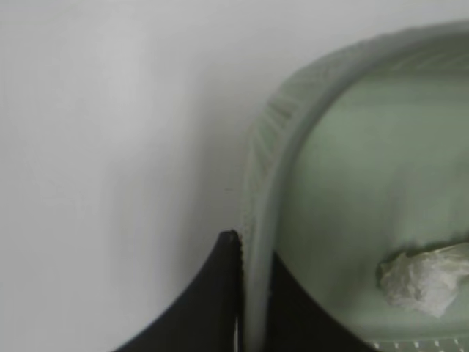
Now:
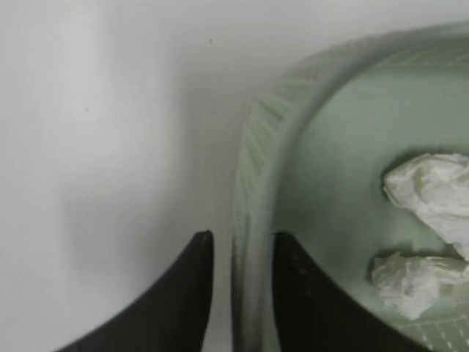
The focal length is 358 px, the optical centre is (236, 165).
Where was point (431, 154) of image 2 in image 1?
out of view
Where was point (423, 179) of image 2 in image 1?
out of view
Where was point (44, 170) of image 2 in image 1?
out of view
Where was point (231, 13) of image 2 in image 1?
out of view
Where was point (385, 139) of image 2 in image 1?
out of view
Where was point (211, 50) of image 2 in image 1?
out of view
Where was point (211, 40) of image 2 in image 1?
out of view
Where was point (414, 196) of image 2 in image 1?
out of view
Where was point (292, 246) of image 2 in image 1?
on the gripper
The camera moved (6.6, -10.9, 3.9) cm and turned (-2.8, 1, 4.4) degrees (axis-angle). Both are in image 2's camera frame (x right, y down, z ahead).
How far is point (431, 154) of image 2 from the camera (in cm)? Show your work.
Match in image 1: out of view, so can't triangulate
Depth by eye ~ 15.8 cm
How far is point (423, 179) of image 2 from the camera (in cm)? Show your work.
Match in image 1: out of view, so can't triangulate
Depth by eye ~ 15.2 cm
